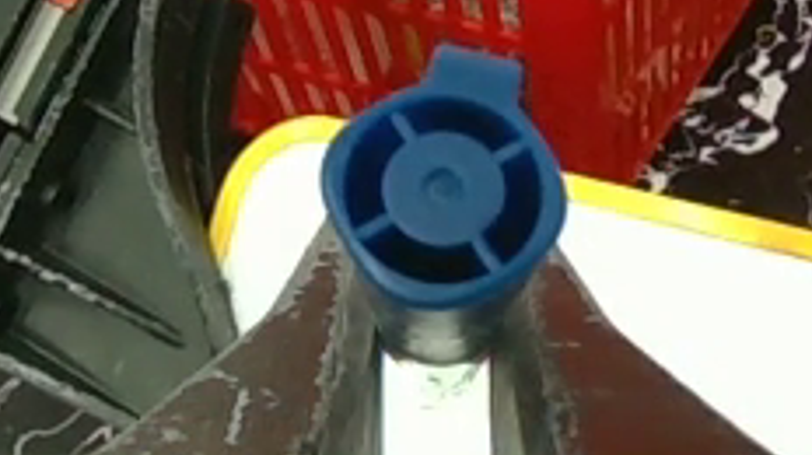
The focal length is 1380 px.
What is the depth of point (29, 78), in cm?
31.1
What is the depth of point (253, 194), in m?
0.33
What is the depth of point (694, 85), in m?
0.58
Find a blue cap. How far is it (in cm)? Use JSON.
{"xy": [442, 183], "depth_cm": 10.0}
